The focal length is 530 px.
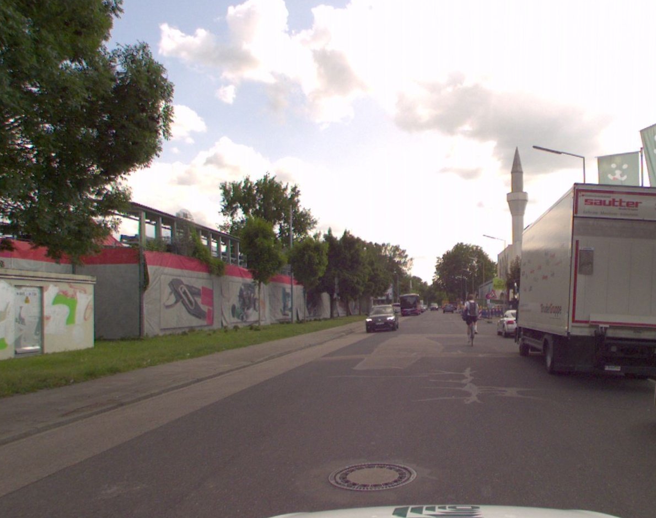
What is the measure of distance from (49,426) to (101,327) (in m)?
18.3

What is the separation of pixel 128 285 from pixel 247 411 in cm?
1916

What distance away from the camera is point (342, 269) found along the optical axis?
53.8m

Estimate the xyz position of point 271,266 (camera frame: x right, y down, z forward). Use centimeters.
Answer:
(-307, 52, 3357)

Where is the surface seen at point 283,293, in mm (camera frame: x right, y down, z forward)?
(-3277, 2974, 45573)

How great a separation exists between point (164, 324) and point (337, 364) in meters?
15.3

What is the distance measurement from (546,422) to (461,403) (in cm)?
165

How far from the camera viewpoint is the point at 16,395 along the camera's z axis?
36.6 feet

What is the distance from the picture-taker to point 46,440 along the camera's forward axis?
767 cm

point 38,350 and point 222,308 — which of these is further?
point 222,308

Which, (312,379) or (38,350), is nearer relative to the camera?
(312,379)

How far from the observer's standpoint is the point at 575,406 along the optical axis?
7.19 meters

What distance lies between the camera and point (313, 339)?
88.6 ft

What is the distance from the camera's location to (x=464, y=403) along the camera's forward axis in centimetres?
769

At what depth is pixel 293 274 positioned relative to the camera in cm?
4631

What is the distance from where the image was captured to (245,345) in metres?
22.7

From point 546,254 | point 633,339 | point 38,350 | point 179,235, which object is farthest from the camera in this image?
point 179,235

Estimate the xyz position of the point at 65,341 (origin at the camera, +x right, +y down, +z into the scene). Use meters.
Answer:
(-8.95, 2.98, 20.83)

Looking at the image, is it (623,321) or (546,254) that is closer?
(623,321)

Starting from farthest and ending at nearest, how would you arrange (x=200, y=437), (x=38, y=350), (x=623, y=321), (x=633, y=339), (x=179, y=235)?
(x=179, y=235) → (x=38, y=350) → (x=633, y=339) → (x=623, y=321) → (x=200, y=437)

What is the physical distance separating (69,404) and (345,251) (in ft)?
147

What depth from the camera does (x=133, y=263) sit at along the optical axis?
1019 inches

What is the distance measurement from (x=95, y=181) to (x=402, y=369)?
25.5 feet
